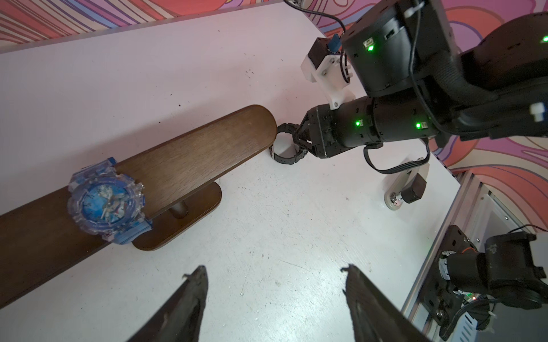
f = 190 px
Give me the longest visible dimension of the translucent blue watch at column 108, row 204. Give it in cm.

~5.5 cm

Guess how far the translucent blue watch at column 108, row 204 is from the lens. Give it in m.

~0.125 m

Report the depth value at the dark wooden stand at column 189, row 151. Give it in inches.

~6.4 in

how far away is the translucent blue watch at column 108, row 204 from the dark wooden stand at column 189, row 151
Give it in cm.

~6.4 cm

